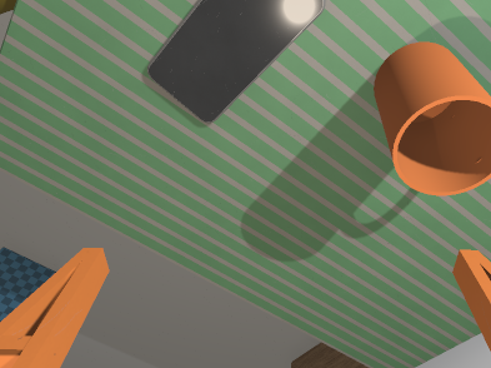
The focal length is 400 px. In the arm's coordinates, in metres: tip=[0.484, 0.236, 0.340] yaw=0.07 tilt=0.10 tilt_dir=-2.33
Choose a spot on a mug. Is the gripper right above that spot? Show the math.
Mug: pixel (445, 132)
Going straight down, the gripper lands at: (309, 2)
Error right in the image ≈ 0.123 m
Error up in the image ≈ -0.096 m
Image right, in the arm's axes = (cos(yaw), sin(yaw)) = (cos(0.07), sin(0.07)) = (0.998, 0.070)
Image up, in the arm's axes = (-sin(yaw), cos(yaw)) = (-0.070, 0.998)
Move = error right × image right + error up × image up = 0.123 × (0.998, 0.070) + (-0.096) × (-0.070, 0.998) = (0.129, -0.087) m
New position = tip + move = (0.484, 0.236) + (0.129, -0.087) = (0.613, 0.149) m
Length of the move = √(0.129² + (-0.087)²) = 0.156 m
Lined up (within 0.02 m)? 0.156 ≥ 0.02, so no
